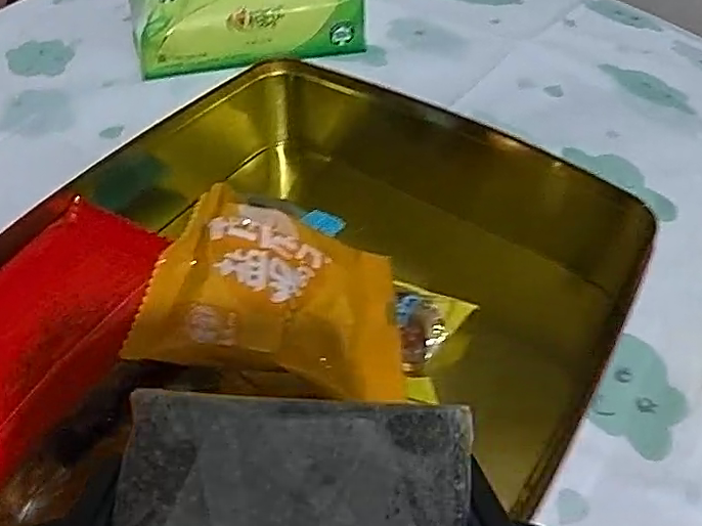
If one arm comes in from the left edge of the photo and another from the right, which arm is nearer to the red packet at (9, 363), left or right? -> Left.
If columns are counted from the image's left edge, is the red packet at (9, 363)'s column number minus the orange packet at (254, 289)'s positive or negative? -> Negative.
